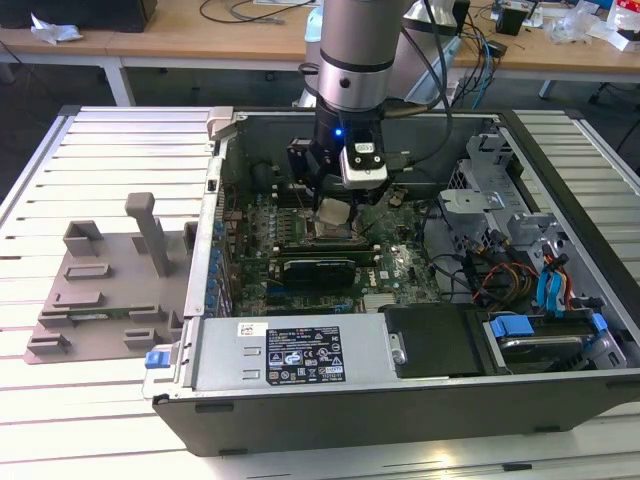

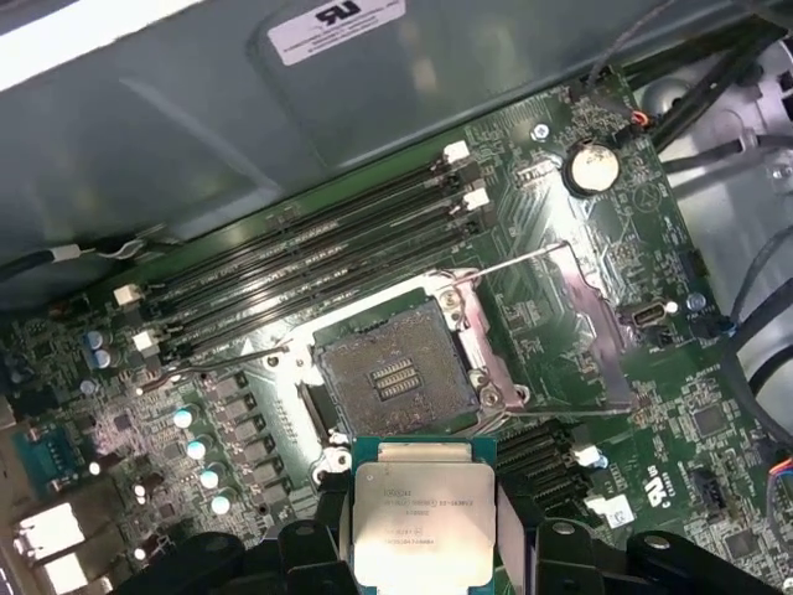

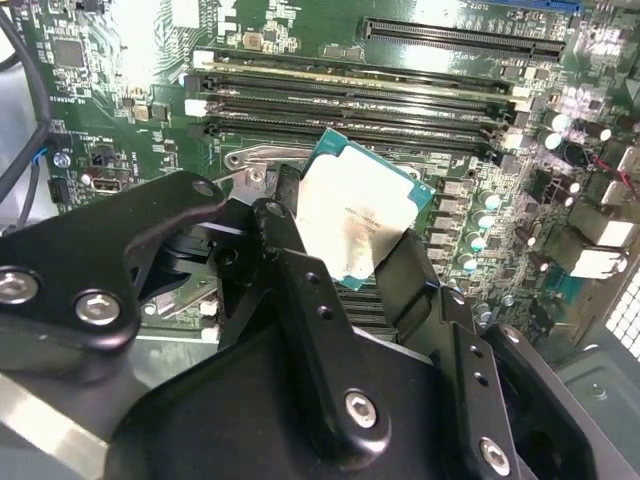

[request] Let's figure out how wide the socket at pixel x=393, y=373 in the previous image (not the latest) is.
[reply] 5.7 cm
